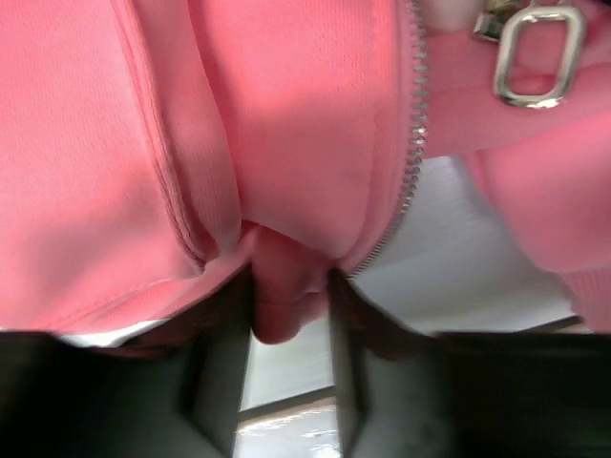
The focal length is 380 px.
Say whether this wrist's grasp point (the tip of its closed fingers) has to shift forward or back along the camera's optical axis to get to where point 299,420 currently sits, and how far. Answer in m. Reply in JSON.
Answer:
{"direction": "forward", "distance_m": 0.034}

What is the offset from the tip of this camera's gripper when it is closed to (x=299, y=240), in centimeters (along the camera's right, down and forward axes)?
(0.4, -1.4, -2.3)

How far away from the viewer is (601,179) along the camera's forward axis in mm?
114

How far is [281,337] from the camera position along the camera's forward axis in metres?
0.142

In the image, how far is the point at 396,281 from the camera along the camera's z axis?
0.137 metres

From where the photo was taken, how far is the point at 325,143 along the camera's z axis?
0.108 meters

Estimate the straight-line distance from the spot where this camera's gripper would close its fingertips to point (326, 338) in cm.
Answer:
3.2

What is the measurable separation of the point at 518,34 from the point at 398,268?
7.8 cm

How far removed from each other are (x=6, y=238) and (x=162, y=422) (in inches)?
4.00

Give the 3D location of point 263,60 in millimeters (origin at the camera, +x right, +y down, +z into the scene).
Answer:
(-11, -46, 100)

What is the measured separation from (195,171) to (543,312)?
0.465 feet

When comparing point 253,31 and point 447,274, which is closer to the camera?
point 253,31

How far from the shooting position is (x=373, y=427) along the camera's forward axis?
0.061 metres

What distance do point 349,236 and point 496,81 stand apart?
61 mm

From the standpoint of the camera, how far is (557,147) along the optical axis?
114 mm

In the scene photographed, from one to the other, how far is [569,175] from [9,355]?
5.50 inches

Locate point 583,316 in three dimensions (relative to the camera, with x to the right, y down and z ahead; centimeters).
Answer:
(11.3, 3.4, 15.0)

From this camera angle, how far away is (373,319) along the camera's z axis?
92 mm

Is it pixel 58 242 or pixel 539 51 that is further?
pixel 58 242

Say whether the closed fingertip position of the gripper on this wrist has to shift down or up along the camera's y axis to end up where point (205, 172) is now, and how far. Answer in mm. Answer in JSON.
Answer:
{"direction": "up", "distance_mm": 35}

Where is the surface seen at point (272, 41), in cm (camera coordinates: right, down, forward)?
(-0.9, -5.0, 9.7)

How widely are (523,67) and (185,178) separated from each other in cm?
10.1

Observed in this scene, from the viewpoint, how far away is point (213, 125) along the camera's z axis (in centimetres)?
10.9

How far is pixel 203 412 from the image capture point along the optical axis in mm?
76

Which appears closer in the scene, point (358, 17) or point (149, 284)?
point (358, 17)
